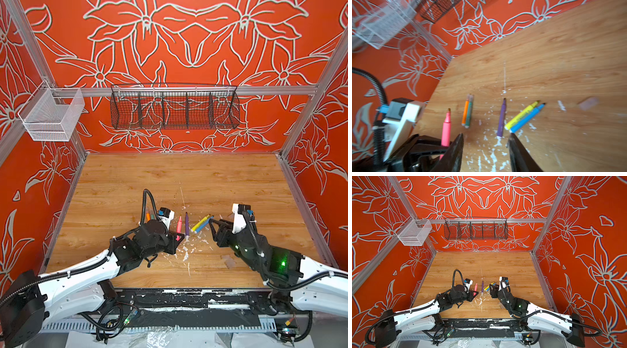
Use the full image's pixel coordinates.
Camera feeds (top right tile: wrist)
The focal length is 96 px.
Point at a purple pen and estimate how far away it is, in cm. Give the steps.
Location: (502, 119)
Edges: (499, 136), (505, 98)
Span in the image = √((505 − 499)² + (136 − 98)²) = 38 px
Actual span ≈ 11.8 cm
Depth = focal length × actual span / span in the image = 96 × 11.8 / 38 = 29.8 cm
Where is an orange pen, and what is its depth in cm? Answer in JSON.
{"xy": [465, 113], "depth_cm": 40.0}
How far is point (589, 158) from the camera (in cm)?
18.3
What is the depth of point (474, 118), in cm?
37.8
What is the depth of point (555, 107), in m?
0.26
